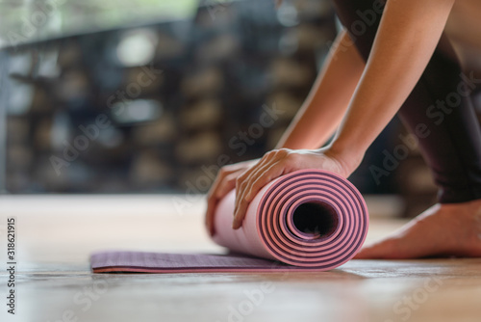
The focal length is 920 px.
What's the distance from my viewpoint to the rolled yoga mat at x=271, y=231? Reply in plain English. Around 108.4 cm.
